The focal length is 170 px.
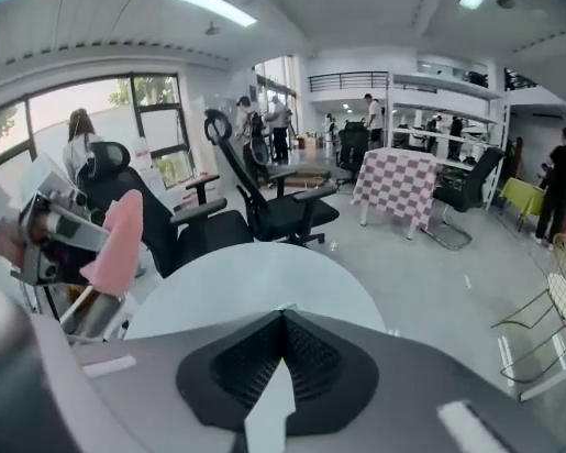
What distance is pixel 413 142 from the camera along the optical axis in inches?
208.04

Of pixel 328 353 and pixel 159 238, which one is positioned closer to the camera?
pixel 328 353

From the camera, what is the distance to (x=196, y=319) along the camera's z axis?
27.7 cm

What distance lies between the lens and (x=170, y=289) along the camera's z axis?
33.8cm

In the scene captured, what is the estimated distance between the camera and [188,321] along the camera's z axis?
0.895 feet

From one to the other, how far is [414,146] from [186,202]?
7.816 m

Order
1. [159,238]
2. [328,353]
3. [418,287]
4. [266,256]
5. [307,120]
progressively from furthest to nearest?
[307,120], [418,287], [159,238], [266,256], [328,353]

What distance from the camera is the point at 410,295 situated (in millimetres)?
938

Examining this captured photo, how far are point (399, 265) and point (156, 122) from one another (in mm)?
4209

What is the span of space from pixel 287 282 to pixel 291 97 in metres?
6.589

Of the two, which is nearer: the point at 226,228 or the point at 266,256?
the point at 266,256

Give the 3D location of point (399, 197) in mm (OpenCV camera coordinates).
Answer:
(1056, -270, 1315)

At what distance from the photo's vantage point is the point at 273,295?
32.0 cm

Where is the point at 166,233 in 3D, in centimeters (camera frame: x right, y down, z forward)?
(-69.5, 4.0, 87.6)

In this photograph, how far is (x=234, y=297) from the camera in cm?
32.1

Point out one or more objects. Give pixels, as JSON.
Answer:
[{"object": "remote control", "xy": [265, 413]}]

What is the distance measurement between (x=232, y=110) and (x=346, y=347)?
13.366ft

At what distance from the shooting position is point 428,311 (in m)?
0.804
